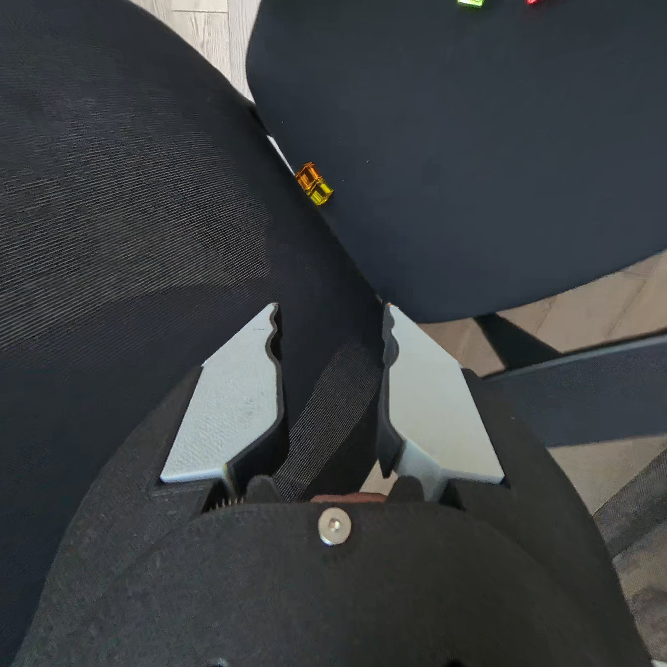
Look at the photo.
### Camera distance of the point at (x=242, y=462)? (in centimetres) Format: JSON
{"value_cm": 6.4}

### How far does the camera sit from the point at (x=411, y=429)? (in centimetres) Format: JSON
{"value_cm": 7.2}

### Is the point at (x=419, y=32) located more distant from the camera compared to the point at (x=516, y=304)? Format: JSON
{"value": false}

